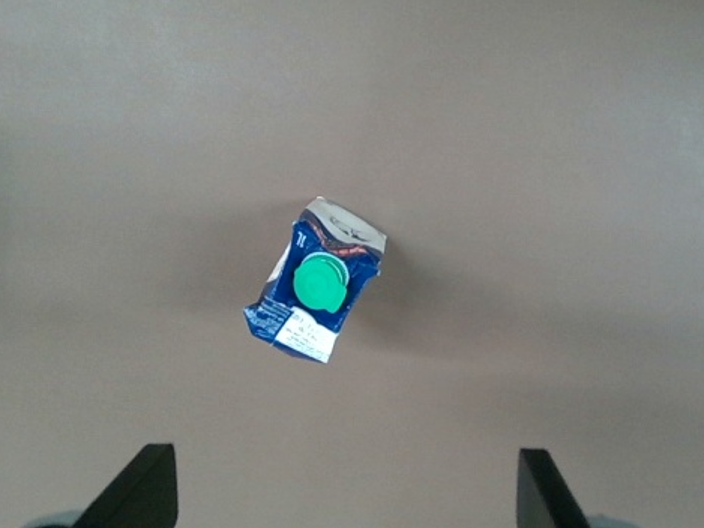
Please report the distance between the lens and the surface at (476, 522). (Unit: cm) About 58.6 cm.
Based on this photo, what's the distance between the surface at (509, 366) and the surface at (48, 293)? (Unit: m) About 0.451 m.
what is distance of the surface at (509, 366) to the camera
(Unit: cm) About 55.5 cm.
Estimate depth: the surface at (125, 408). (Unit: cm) About 59.3 cm.
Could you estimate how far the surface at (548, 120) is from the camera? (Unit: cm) About 51.3 cm.
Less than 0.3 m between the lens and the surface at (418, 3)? No.
